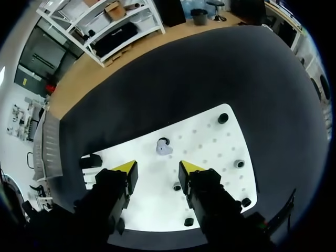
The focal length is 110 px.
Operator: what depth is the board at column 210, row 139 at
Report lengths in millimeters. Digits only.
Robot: 129
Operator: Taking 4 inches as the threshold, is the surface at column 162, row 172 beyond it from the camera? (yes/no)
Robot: Yes
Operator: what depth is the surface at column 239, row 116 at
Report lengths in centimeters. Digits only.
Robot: 13
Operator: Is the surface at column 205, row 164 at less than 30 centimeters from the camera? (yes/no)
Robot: Yes
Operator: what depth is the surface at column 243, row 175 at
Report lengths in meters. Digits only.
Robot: 0.10
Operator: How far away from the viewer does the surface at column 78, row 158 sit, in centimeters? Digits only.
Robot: 21
